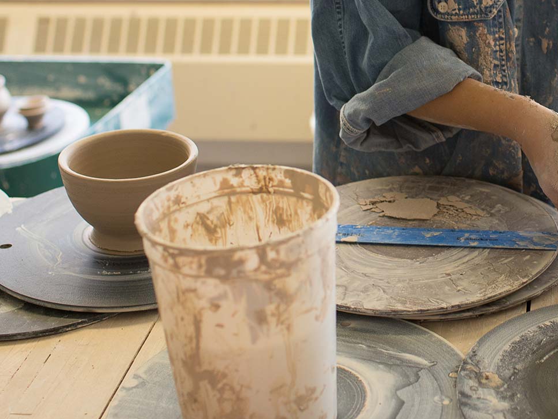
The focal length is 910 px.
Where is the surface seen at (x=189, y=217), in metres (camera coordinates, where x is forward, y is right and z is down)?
(1.09, -0.10, 0.01)

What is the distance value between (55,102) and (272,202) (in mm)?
2248

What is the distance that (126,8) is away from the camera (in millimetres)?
4028

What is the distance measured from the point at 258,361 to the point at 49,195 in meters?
0.91

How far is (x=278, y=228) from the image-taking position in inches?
44.0

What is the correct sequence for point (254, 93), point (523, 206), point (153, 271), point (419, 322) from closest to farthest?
point (153, 271)
point (419, 322)
point (523, 206)
point (254, 93)

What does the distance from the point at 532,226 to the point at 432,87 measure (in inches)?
11.3

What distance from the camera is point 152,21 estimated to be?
13.2 feet

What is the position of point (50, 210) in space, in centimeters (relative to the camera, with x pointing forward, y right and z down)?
(168, -41, 0)

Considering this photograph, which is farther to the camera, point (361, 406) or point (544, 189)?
point (544, 189)

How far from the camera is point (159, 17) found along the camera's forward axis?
13.1 feet

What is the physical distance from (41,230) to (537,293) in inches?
33.1

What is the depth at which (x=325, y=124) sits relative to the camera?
1872 mm

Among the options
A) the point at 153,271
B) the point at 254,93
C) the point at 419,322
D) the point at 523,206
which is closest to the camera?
the point at 153,271

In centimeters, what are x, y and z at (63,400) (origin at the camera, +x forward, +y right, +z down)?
(118, -27, 24)

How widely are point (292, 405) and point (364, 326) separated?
0.29 m

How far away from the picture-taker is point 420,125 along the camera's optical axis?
164cm

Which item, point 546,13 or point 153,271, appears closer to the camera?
point 153,271

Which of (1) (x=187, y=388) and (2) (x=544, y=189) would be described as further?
(2) (x=544, y=189)

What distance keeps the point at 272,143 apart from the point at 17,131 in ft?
4.36

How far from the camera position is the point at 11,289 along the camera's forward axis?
1411 millimetres

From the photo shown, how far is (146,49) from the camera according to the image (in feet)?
13.2

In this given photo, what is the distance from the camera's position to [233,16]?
3.94 meters
